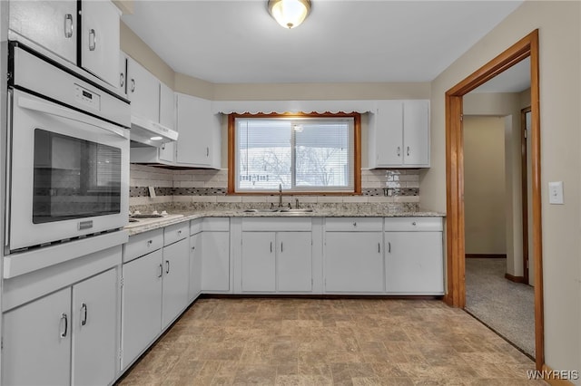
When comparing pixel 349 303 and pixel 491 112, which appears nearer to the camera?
pixel 349 303

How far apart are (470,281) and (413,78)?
256 centimetres

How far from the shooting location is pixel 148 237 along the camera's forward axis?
2100 mm

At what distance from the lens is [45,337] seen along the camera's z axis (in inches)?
47.9

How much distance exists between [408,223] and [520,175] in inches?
71.2

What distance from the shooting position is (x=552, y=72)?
1812 millimetres

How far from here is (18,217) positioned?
106 cm

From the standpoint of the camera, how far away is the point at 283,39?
2.61 m

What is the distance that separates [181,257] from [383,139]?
245 centimetres

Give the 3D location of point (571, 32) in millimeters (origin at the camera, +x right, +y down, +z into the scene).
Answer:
(1504, -862, 1683)

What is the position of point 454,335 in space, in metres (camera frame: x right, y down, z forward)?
(1.27, 1.11, 2.43)

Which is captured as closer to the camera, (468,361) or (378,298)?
(468,361)

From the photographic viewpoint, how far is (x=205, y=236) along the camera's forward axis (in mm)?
3252

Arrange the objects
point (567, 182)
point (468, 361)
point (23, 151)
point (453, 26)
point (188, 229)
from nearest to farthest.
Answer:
point (23, 151) → point (567, 182) → point (468, 361) → point (453, 26) → point (188, 229)

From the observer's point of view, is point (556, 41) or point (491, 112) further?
point (491, 112)

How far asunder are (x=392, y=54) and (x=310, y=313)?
251cm

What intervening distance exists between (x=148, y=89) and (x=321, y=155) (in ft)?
6.71

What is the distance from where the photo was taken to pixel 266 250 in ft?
10.6

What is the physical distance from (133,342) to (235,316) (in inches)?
40.4

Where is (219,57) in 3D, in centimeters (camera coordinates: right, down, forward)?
(-67, -128, 296)

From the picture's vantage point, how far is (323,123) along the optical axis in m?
3.89

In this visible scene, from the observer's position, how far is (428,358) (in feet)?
6.88

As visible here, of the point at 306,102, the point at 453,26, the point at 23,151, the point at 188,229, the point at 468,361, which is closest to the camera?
the point at 23,151
